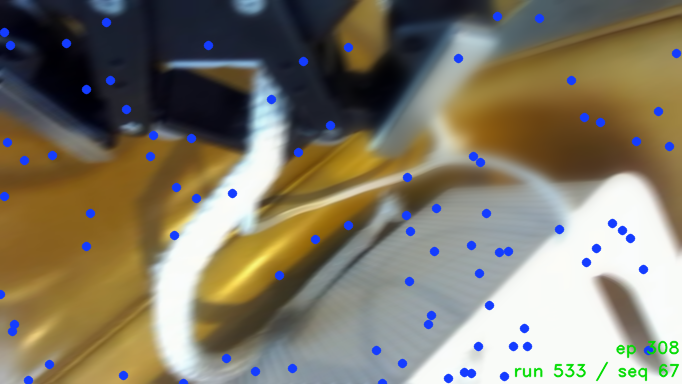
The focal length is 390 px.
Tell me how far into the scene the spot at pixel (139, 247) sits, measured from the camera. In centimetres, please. approx. 28.1 cm
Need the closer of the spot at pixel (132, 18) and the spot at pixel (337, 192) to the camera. the spot at pixel (132, 18)
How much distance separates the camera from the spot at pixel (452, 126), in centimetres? approx. 32.3 cm
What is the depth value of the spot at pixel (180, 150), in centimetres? approx. 29.1 cm
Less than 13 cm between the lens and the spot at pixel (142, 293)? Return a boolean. false
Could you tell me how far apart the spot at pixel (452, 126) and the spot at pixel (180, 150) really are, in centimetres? approx. 21.5 cm
